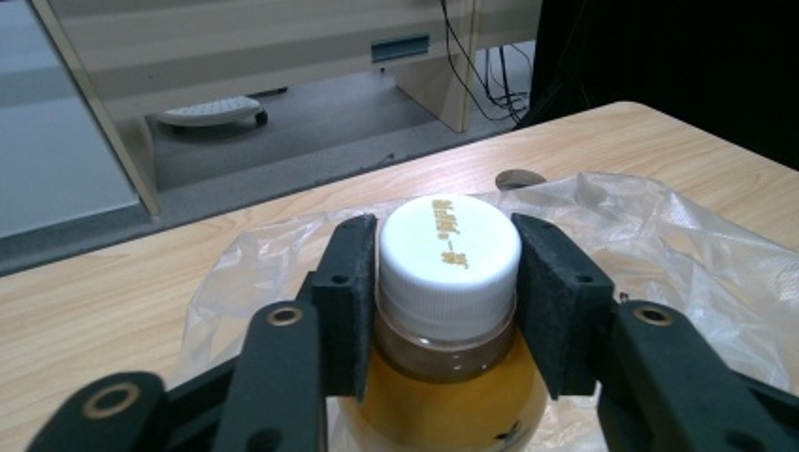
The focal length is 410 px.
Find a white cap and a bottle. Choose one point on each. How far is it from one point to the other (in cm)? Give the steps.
White cap: pixel (451, 243), depth ≈ 8.6 cm
Bottle: pixel (456, 390), depth ≈ 8.4 cm
Offset across the image ≈ 3.0 cm
Depth offset = 8.6 - 8.4 = 0.2 cm
Straight-line distance = √(offset across the image² + depth offset²) = √(3.0² + 0.2²) = 3.0 cm
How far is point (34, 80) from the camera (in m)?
0.959
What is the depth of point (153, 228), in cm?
124.3
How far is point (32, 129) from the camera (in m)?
1.014
